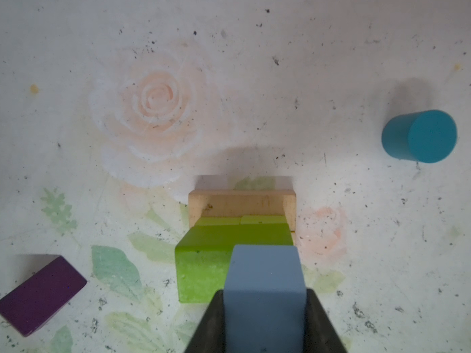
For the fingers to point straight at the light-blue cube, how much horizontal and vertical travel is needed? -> Shift it 1 mm to the right and 13 mm up.
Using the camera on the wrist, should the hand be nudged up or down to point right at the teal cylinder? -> Nudge it up.
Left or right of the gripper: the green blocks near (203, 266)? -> Hmm, left.
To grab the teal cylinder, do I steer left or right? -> Right, no doubt.
